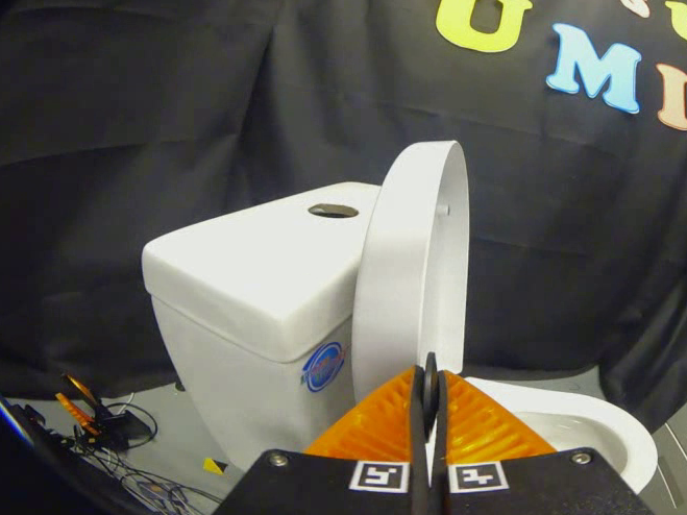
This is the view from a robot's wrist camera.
What distance is the white tank seen at (250, 279) from the camera at? Use a full sentence.
Answer:
The scene depth at the white tank seen at (250, 279) is 18.5 centimeters.
What's the distance between the white tank seen at (250, 279) and the open bowl seen at (595, 431)? Use a full sentence.
Answer:
In the real scene, the white tank seen at (250, 279) and the open bowl seen at (595, 431) are separated by 59.2 centimeters, point to point.
is the open bowl seen at (595, 431) behind the surface at (488, 267) depth-wise
Answer:
no
In this image, is the surface at (435, 43) over 140 centimeters away from the camera?
Answer:
no
So how far away from us is the surface at (360, 16) in this picture? Use a full sentence.
Answer:
The scene depth at the surface at (360, 16) is 84.4 centimeters.
Which one's nearer, the surface at (246, 133) or the surface at (169, 201)? Use a full sentence.
Answer:
Checking the surface at (246, 133) against the surface at (169, 201), the one with less depth is the surface at (169, 201).
